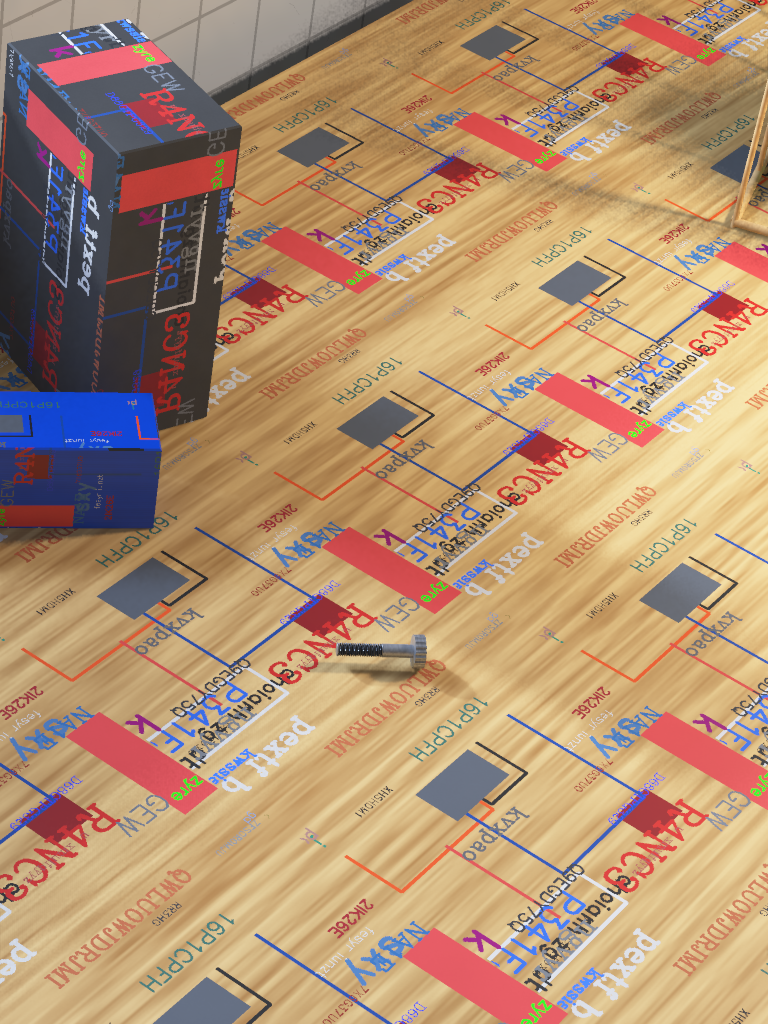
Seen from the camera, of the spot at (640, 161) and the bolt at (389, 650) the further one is the spot at (640, 161).
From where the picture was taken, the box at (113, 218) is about 1.21 m away.
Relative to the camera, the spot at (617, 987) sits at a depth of 1.08 m.
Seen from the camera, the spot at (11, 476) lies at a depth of 1.22 m.
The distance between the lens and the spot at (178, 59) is 1.56 m.
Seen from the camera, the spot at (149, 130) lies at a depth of 1.21 m.
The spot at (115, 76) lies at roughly 1.24 m from the camera.
